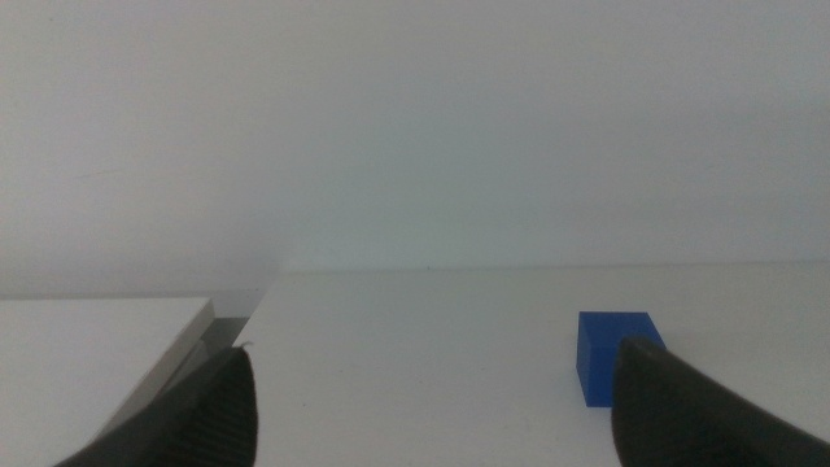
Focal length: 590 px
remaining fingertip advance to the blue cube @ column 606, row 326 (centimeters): 27.7
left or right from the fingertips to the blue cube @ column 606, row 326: right
